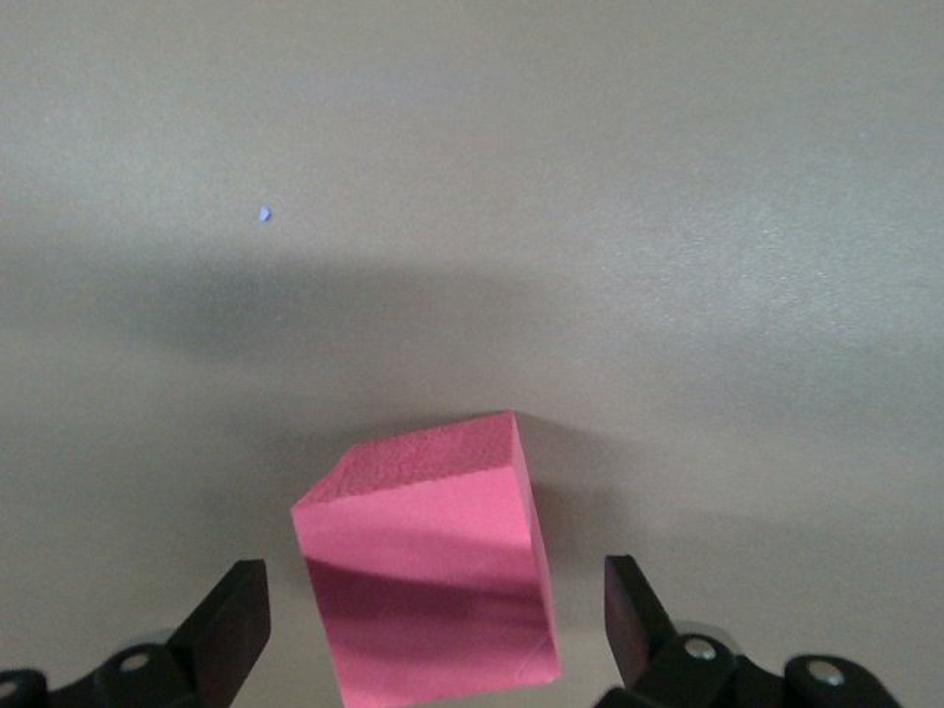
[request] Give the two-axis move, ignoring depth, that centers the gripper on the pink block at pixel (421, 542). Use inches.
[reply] left by 0.1in, up by 0.6in
